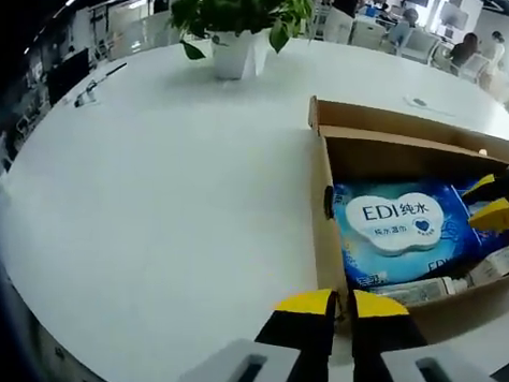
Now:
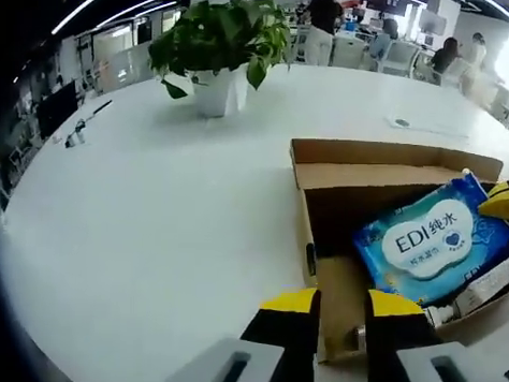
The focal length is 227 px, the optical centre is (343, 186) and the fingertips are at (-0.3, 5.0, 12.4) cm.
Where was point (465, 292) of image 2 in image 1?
[482, 264]
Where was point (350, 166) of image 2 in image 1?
[369, 131]
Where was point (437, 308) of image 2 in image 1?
[452, 279]
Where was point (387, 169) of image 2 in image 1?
[405, 138]
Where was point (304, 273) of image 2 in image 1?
[316, 231]
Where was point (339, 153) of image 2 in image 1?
[359, 118]
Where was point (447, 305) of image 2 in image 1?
[461, 278]
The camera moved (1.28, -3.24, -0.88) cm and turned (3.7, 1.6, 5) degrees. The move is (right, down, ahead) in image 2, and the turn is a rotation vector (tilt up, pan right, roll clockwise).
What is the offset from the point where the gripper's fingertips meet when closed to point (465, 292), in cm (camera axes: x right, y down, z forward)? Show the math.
Same point in image 1: (482, 264)
Lens distortion: too large to triangulate
Estimated depth ≈ 19.7 cm
Right of the camera ≈ 13.0 cm
Down from the camera ≈ 11.3 cm
From the fingertips = (right, down, depth) - fingertips = (13.0, 11.3, 19.7) - (-0.3, 5.0, 12.4) = (13.3, 6.3, 7.3) cm
Between the fingers? no
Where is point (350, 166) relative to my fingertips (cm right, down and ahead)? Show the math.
Same point in image 1: (369, 131)
Lens distortion: too large to triangulate
Estimated depth ≈ 35.1 cm
Right of the camera = (x - centre x) * depth / focal length = (350 - 343) * 35.1 / 227 = 1.1 cm
Down from the camera = (y - centre y) * depth / focal length = (166 - 186) * 35.1 / 227 = -3.1 cm
From the fingertips = (right, down, depth) - fingertips = (1.1, -3.1, 35.1) - (-0.3, 5.0, 12.4) = (1.4, -8.1, 22.7) cm
Between the fingers? no
